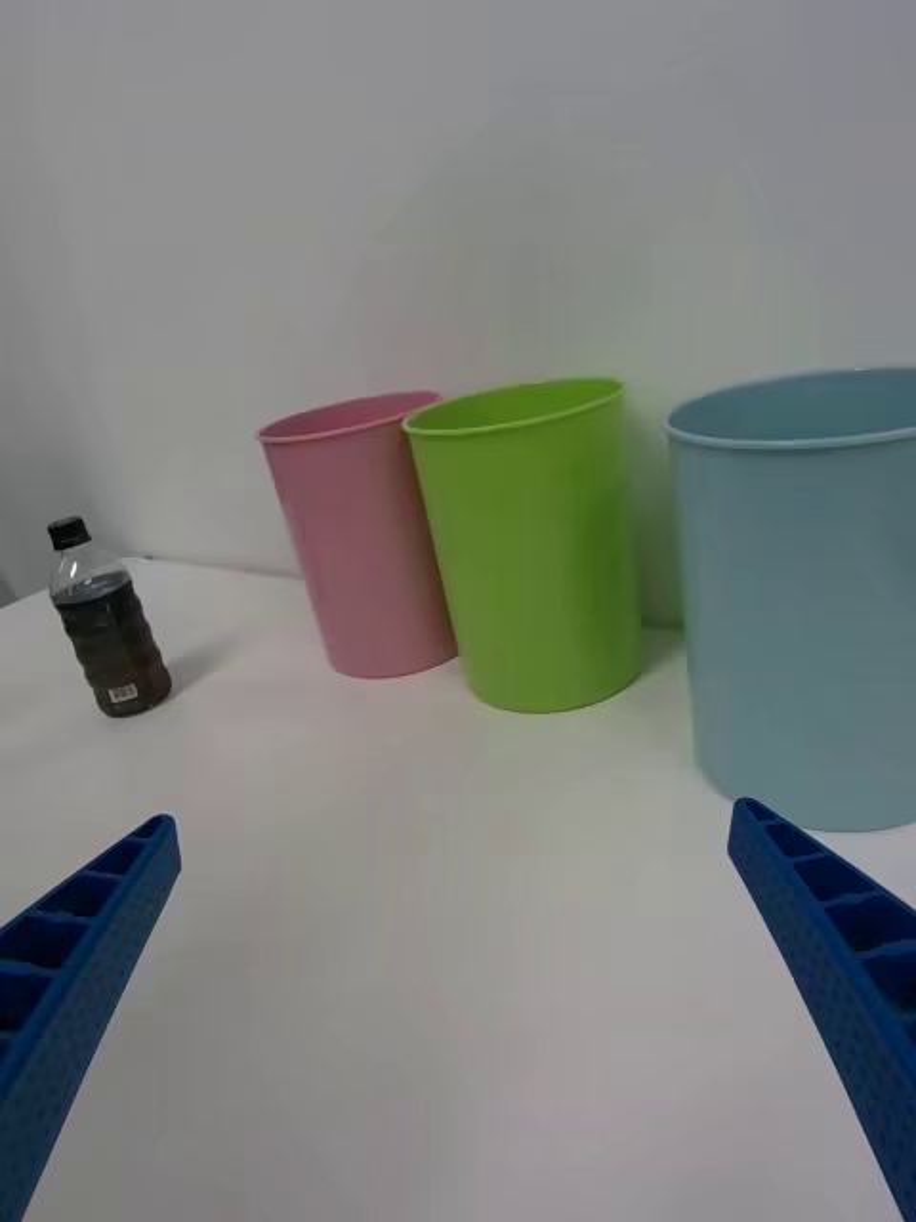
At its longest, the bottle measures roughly 180 mm.
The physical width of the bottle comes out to 65 mm.
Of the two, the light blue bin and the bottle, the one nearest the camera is the light blue bin.
